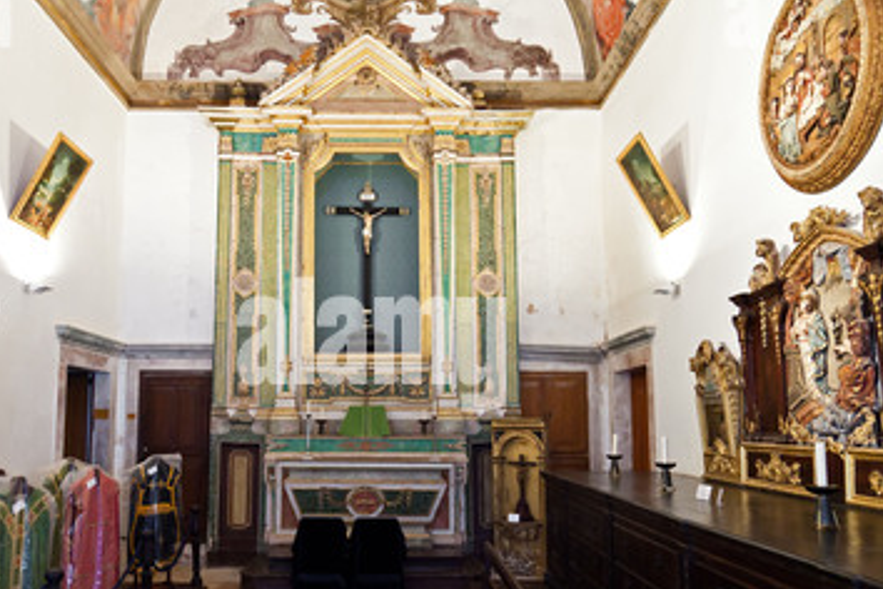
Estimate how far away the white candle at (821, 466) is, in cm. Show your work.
Endpoints: (820, 440), (821, 486)
Actual span ≈ 21.7 cm
Apparent span = sqrt((821 - 820)^2 + (486 - 440)^2) = 46 px
Focal length ≈ 630 px
Distance = focal length * actual span / apparent span = 630 * 21.7 / 46 = 297.2 cm
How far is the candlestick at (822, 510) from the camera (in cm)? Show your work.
Endpoints: (822, 485), (822, 530)
Actual span ≈ 20.9 cm
Apparent span = 530 - 485 = 45 px
Distance = focal length * actual span / apparent span = 630 * 20.9 / 45 = 292.6 cm
